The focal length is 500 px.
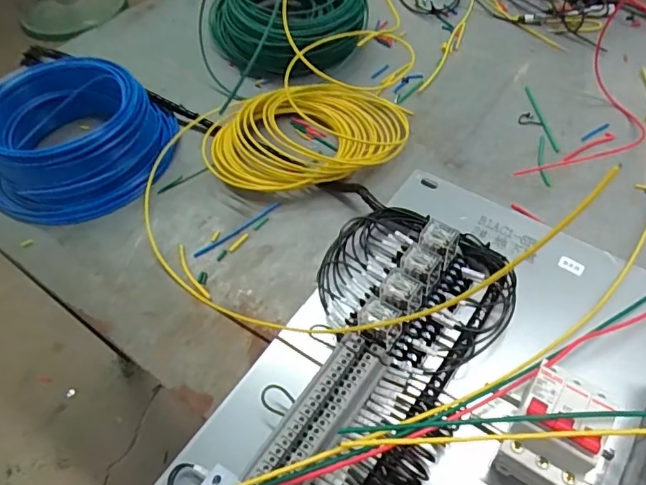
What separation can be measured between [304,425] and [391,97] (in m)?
0.441

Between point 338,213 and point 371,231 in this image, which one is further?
point 338,213

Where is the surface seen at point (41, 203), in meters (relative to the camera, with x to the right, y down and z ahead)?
(-0.293, -0.041, 0.559)

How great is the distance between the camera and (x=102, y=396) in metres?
1.112

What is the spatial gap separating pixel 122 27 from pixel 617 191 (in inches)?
29.58

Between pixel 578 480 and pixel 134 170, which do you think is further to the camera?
pixel 134 170

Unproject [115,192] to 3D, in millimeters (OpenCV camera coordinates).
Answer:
(-231, -57, 591)

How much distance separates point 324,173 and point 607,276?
0.992 ft

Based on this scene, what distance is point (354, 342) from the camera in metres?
0.383

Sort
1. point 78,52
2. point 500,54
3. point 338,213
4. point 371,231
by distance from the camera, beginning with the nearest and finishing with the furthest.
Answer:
point 371,231 → point 338,213 → point 500,54 → point 78,52

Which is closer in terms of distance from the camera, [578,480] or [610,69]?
[578,480]

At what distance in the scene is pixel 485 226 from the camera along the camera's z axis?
48.5 cm

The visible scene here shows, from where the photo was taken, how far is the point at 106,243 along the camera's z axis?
21.52 inches

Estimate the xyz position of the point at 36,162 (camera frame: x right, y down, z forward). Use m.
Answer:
(-0.284, -0.080, 0.533)

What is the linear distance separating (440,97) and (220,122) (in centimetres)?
27.8

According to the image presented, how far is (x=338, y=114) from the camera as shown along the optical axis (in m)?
0.611

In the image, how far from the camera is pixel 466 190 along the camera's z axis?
0.527 meters

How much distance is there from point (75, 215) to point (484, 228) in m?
0.435

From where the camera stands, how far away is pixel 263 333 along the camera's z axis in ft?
1.519

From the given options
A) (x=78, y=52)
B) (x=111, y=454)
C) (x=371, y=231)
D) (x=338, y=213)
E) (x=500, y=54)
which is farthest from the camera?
(x=111, y=454)

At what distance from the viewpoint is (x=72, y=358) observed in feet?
3.876

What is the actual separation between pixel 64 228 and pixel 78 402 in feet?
2.277

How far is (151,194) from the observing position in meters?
0.577
